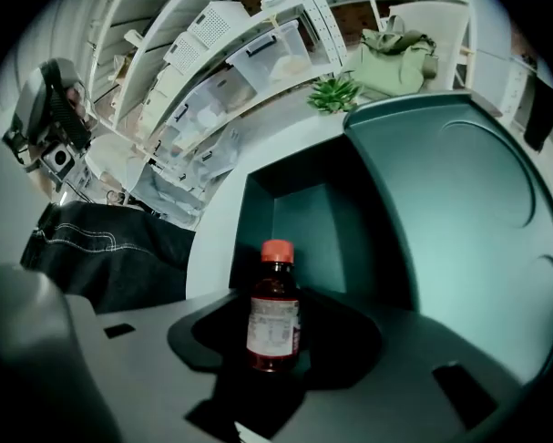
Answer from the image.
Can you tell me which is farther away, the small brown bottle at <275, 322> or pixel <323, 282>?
pixel <323, 282>
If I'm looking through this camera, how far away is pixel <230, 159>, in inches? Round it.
about 49 inches
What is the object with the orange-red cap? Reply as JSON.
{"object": "bottle"}
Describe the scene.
A wide-angle view looks down on a small dark bottle with a label, in front of an open dark green container on a white surface. Behind it are a green plant, white shelves holding clear plastic bins, and a light green bag on a chair. Dark fabric with pale stitching is visible at the left.
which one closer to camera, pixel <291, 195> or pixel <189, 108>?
pixel <291, 195>
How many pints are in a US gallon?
There are 8 US pints in a US gallon.
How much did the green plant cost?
The photo doesn't show what the plant cost, so I can't tell.
